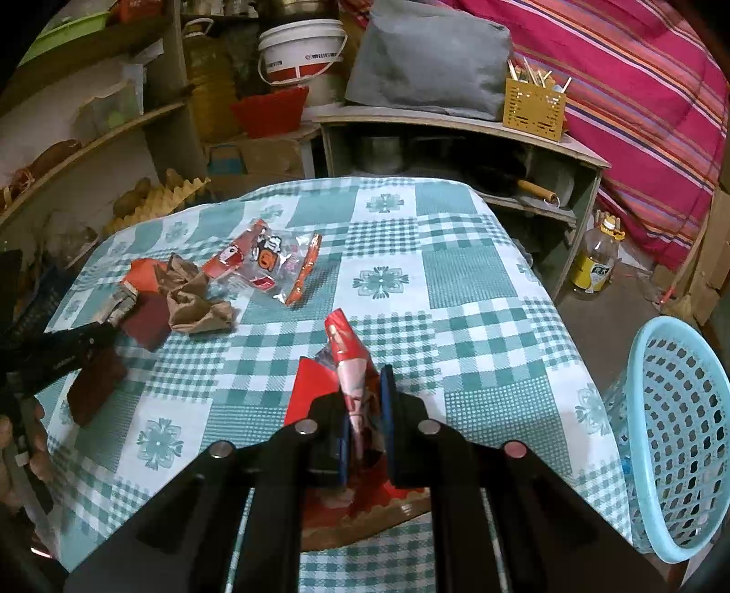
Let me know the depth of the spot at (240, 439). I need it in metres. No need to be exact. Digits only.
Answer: 0.15
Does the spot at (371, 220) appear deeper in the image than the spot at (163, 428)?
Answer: Yep.
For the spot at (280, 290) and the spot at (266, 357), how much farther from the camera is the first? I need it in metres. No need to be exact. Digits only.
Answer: 0.04
